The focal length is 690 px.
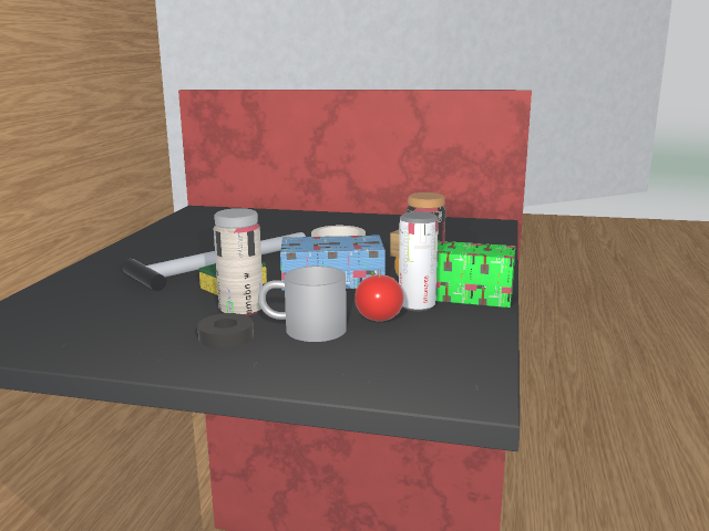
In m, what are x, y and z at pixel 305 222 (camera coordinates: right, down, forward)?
(-0.105, -0.090, 1.450)

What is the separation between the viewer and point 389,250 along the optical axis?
125.4 centimetres

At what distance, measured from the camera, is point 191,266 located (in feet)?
3.71

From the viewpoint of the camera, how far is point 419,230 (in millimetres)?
930

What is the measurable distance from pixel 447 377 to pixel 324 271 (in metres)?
0.24

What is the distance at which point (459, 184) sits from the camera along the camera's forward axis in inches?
58.45

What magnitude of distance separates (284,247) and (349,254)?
0.10 meters

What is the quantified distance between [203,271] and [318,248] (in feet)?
0.59

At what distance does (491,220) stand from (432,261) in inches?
21.41

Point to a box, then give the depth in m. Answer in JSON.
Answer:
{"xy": [474, 273], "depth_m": 0.980}

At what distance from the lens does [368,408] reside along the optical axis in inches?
28.11

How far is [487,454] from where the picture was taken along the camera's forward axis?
166.9 cm

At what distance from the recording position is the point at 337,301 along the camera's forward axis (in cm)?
86.9

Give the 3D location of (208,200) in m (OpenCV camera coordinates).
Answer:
(-0.348, -0.155, 1.625)

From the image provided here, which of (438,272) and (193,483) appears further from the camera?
(193,483)

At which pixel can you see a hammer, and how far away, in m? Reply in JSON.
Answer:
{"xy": [186, 264], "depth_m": 1.125}

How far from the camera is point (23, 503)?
45.95 inches

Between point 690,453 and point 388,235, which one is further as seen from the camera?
point 690,453

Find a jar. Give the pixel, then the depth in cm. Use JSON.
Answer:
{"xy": [238, 260], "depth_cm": 92.2}

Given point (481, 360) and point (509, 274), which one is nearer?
point (481, 360)
